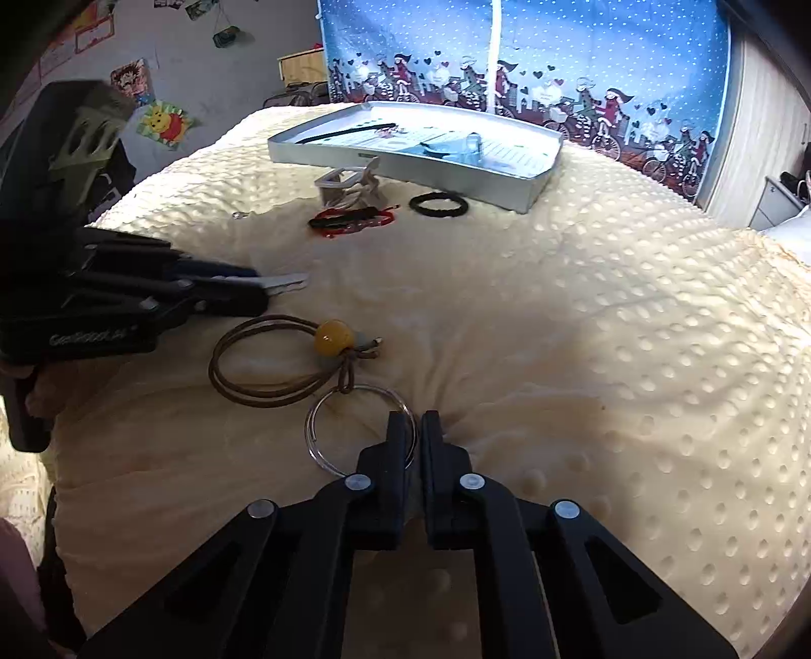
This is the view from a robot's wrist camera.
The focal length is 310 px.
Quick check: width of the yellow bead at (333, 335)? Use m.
0.018 m
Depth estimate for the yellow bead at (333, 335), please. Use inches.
5.2 in
